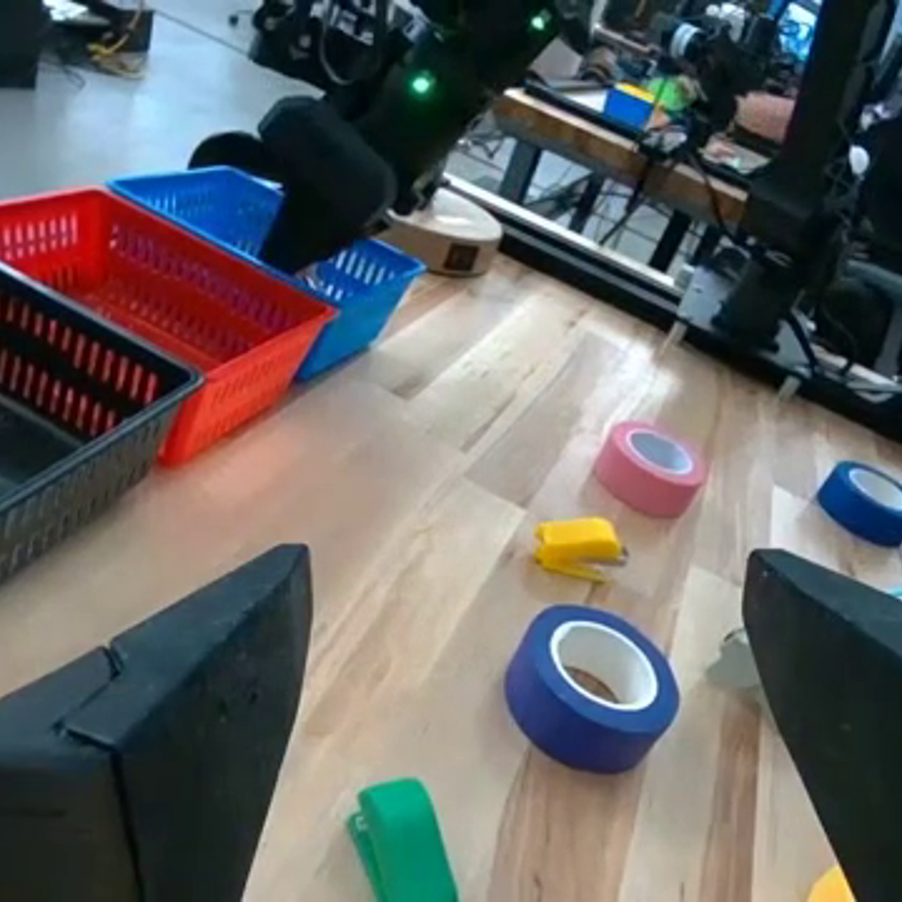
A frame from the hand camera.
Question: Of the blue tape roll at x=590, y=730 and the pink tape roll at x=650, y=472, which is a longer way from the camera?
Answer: The pink tape roll

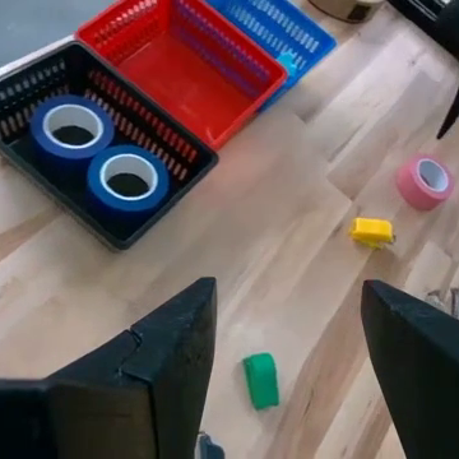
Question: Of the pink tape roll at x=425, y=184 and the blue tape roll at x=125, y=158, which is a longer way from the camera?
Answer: The pink tape roll

